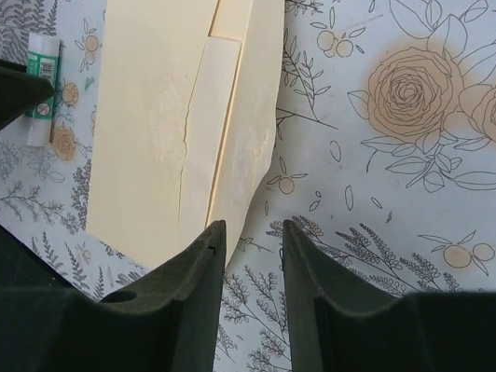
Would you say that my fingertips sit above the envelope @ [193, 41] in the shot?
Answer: No.
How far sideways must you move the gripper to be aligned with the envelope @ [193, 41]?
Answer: Left by 3.6 cm.
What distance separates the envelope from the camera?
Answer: 21.4 cm.
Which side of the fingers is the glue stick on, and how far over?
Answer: Left by 15.4 cm.
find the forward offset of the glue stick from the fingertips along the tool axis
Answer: 16.3 cm.
